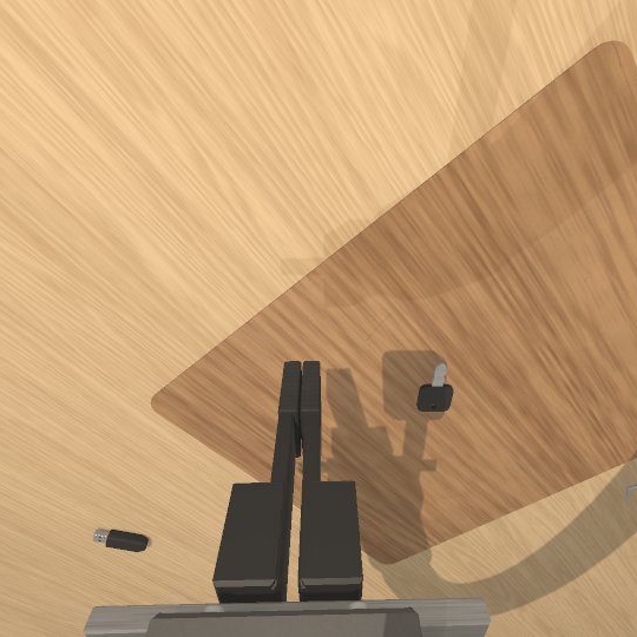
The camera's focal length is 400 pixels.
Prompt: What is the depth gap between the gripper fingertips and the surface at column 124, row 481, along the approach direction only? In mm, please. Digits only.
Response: 78

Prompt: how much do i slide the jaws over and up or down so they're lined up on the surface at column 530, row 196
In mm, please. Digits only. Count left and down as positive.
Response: -121, -63

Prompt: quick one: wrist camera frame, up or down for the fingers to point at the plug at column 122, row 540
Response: down

